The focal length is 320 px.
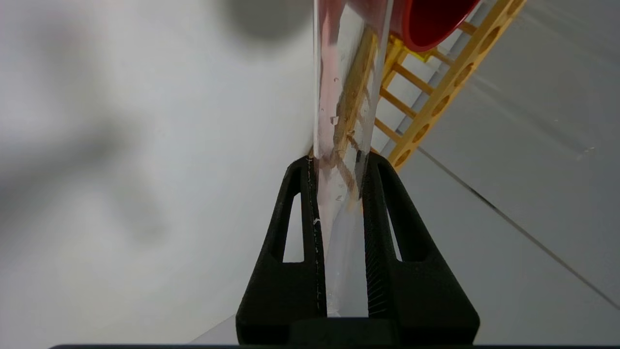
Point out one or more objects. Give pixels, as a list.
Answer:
- clear test tube [346, 97]

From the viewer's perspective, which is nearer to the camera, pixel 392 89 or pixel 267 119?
pixel 267 119

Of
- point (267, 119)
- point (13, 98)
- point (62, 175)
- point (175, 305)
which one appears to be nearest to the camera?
point (13, 98)

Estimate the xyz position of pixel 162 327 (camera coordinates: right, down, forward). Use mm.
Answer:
(-196, 196, 411)

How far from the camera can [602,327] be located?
15.54 inches

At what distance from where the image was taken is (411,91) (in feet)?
1.464

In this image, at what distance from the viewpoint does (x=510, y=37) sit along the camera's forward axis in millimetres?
396

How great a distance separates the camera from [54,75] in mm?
137

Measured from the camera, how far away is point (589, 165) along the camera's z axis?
370 millimetres

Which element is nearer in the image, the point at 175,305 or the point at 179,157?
the point at 179,157

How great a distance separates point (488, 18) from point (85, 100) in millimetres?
258

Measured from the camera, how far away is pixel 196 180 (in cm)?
25.6

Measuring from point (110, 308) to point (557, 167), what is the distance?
52.1cm

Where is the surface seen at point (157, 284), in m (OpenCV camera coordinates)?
(-0.160, 0.109, 0.322)

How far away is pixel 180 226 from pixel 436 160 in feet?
1.237

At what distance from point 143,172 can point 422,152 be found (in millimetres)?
407

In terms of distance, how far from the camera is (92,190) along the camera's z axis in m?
0.190

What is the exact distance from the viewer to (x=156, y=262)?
29.4 centimetres
